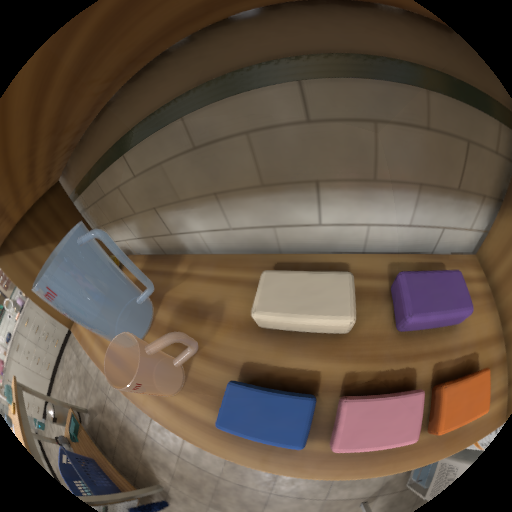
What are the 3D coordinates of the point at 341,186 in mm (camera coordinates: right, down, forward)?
(109, -89, 202)

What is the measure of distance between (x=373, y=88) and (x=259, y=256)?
0.297 m

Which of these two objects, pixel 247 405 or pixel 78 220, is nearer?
pixel 247 405

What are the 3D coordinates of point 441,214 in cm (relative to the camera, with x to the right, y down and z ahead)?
(28.3, -6.3, 16.6)

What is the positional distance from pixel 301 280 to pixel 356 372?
0.427ft

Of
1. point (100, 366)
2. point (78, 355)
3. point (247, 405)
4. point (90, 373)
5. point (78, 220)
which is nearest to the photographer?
point (247, 405)

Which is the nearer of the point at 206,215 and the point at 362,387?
the point at 362,387

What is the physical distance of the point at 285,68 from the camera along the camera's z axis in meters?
0.109

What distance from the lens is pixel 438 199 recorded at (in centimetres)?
15.4

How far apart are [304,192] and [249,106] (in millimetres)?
130

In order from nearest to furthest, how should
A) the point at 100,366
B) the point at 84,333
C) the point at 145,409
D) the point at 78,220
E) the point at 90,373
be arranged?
the point at 145,409 → the point at 100,366 → the point at 84,333 → the point at 78,220 → the point at 90,373

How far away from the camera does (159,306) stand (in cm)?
29.5

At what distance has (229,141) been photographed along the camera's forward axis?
7.54 inches

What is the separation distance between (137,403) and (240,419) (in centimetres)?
18.6

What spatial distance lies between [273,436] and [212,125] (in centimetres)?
34.2

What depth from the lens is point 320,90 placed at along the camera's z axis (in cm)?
12.1

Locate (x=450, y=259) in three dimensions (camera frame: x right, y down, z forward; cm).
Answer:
(33.8, 0.6, 18.3)

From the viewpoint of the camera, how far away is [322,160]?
184 mm

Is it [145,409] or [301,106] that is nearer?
[301,106]

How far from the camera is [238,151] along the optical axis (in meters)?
0.200

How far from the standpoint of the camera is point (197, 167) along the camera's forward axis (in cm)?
22.9

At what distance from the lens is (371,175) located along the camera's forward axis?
17.6 cm

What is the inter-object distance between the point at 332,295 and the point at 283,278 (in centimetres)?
6.3
